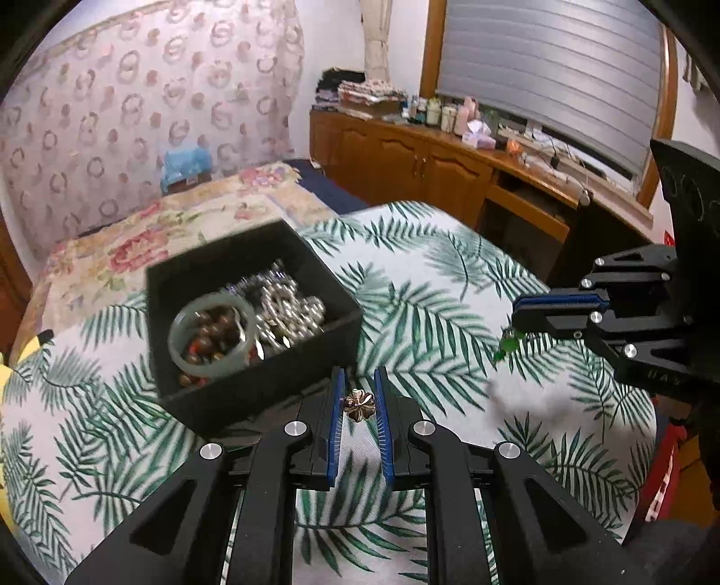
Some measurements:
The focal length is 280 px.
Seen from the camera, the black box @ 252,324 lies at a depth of 7.3 inches.
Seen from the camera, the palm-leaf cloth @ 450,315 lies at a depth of 9.7 inches.
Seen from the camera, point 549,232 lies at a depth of 35.0 inches.
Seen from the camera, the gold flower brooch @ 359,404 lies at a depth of 4.9 inches.
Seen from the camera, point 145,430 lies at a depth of 5.5 inches.
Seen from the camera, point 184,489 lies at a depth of 2.0 inches.
